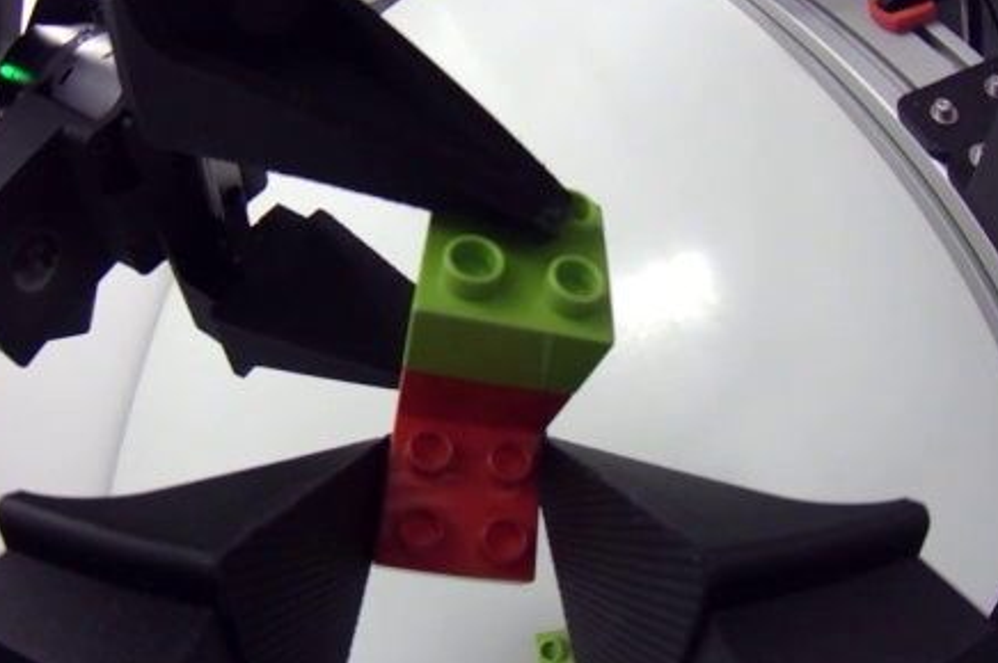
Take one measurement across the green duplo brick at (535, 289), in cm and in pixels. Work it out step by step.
Actual size: about 2.8 cm
Opposite edges: (419, 276), (610, 298)
Apparent size = sqrt((610 - 419)^2 + (298 - 276)^2) = 192 px
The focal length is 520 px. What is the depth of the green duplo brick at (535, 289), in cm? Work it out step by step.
Distance = focal length * actual size / apparent size = 520 * 2.8 / 192 = 7.6 cm
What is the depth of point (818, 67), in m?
0.219
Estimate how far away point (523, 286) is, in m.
0.076
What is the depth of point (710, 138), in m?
0.265
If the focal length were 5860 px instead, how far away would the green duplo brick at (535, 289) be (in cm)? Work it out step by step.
Distance = focal length * actual size / apparent size = 5860 * 2.8 / 192 = 85.5 cm
